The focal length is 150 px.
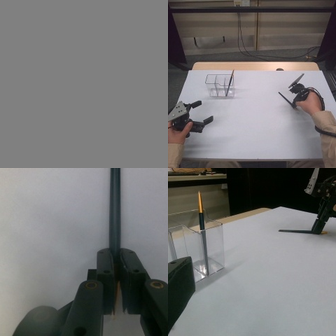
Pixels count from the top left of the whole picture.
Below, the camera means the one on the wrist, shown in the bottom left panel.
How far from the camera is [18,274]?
0.122m

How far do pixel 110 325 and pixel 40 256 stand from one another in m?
0.075

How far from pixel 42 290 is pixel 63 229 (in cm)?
4.9

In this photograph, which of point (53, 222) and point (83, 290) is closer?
point (83, 290)

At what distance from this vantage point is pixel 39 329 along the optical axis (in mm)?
51

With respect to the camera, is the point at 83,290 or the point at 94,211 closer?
the point at 83,290

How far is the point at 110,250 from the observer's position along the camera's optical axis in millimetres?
96

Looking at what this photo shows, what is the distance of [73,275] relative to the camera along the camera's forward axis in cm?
11.6

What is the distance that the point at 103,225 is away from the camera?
0.108 metres

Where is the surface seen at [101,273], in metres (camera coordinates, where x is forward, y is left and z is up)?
(0.071, -0.008, -0.010)

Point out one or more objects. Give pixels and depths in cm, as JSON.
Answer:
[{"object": "dark pencil", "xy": [114, 210], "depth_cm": 10.2}]

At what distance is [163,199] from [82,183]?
0.190 ft

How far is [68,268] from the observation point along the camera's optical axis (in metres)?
0.116

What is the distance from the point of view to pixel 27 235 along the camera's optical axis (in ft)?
0.387

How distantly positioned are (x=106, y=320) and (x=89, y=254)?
52mm

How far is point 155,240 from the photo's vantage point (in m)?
0.103

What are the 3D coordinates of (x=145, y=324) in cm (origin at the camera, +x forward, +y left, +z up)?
(6.5, -2.8, -3.3)
